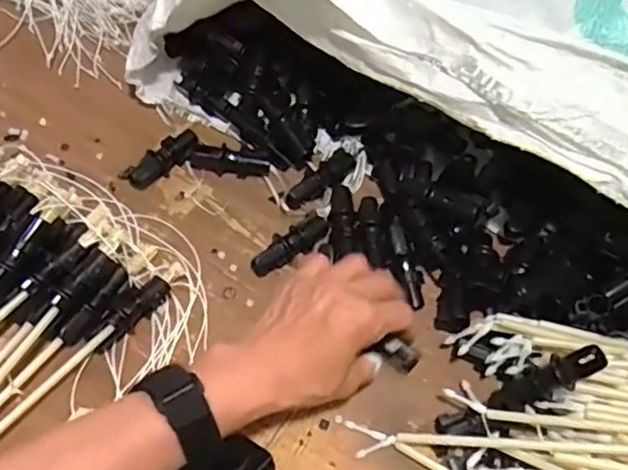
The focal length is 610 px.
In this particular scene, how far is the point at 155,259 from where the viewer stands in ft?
1.559

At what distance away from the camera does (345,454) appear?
41.2 cm

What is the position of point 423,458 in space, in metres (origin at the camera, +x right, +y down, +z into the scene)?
(0.073, 0.150, 0.408)

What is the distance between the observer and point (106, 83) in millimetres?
562

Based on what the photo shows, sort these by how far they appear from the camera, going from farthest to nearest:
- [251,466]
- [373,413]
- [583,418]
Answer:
[373,413]
[583,418]
[251,466]

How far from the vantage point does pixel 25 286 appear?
42.6 cm

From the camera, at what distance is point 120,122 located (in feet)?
1.769

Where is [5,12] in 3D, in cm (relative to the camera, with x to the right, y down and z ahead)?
(-30.7, -22.2, 60.7)

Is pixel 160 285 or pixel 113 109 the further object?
pixel 113 109

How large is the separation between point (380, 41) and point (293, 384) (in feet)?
0.766

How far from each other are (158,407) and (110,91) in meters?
0.343

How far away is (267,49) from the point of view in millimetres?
525

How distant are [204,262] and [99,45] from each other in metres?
0.255

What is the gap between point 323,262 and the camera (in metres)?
0.423

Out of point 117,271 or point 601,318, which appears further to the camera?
point 117,271

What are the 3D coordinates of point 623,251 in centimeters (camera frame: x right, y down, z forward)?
(20.5, 1.1, 40.5)

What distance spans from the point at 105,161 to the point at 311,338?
27.2cm

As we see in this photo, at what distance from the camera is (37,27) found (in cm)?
59.2

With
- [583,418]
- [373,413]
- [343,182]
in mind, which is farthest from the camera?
[343,182]

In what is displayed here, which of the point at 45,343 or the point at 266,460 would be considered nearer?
the point at 266,460

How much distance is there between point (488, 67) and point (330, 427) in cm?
26.0

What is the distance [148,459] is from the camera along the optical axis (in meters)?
0.308

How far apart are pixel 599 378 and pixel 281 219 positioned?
26.0cm
